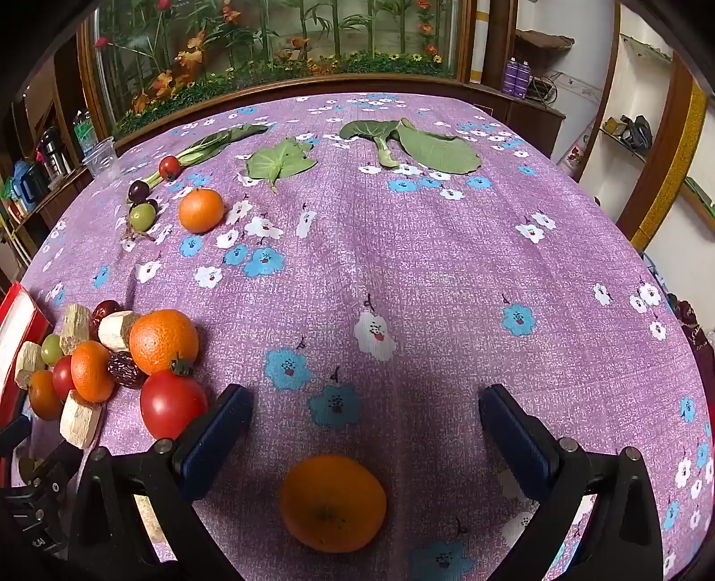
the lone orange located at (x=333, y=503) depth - 65 millimetres
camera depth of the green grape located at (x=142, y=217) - 179 millimetres
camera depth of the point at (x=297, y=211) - 182 millimetres
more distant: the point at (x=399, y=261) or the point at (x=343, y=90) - the point at (x=343, y=90)
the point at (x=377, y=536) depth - 77 millimetres
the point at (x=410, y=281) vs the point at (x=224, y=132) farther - the point at (x=224, y=132)
